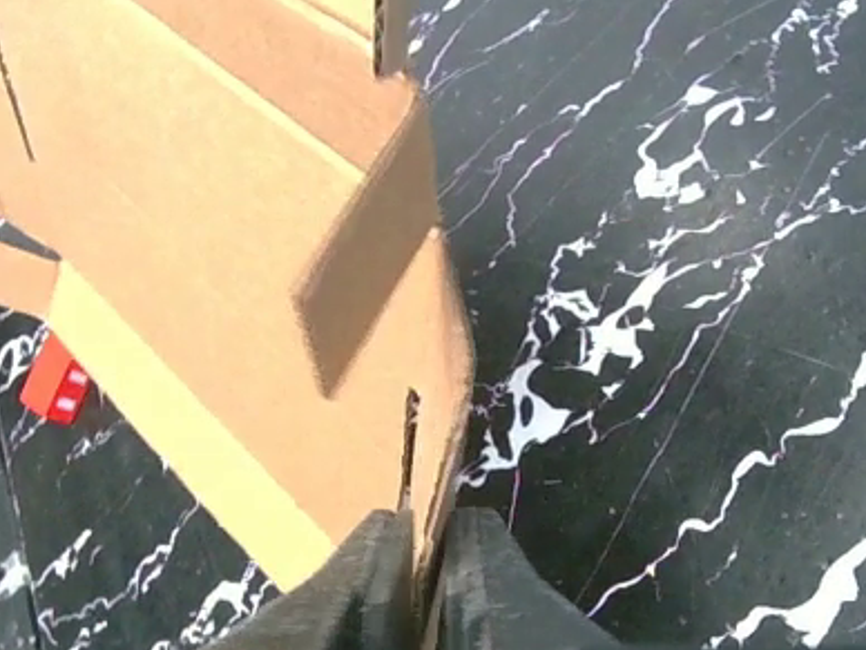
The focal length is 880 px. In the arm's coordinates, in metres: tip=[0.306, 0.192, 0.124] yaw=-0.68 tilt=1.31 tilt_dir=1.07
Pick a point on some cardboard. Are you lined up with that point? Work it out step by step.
Cardboard: pixel (132, 72)
Spot straight below the gripper: (656, 616)
Error right in the picture ≈ -0.079 m
Error up in the picture ≈ 0.124 m
Picture right, in the arm's axes = (cos(yaw), sin(yaw)) = (cos(-0.68), sin(-0.68)) = (0.778, -0.629)
Picture up, in the arm's axes = (-sin(yaw), cos(yaw)) = (0.629, 0.778)
Move = error right × picture right + error up × picture up = -0.079 × (0.778, -0.629) + 0.124 × (0.629, 0.778) = (0.017, 0.146) m
New position = tip + move = (0.306, 0.192) + (0.017, 0.146) = (0.323, 0.338) m
Distance to move = √(0.017² + 0.146²) = 0.147 m
Lined up (within 0.02 m)? 0.147 ≥ 0.02, so no
